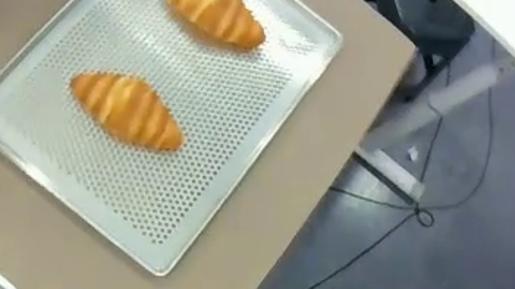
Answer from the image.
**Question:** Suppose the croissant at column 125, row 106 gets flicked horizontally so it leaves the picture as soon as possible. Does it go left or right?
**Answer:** left

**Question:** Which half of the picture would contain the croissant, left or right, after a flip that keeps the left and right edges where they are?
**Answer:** left

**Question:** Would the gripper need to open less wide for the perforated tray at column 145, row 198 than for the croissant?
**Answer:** no

